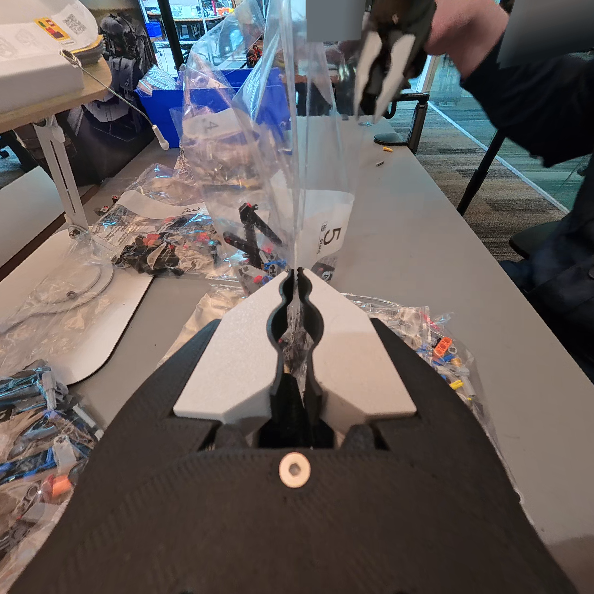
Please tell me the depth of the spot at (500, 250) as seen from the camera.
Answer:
142.0 cm.
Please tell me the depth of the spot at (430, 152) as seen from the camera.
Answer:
232.9 cm.
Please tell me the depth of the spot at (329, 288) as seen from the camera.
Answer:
11.3 cm.
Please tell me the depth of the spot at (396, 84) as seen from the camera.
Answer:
35.9 cm.
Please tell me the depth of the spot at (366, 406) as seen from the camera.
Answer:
6.5 cm.
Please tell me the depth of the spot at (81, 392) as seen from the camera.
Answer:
20.3 cm.
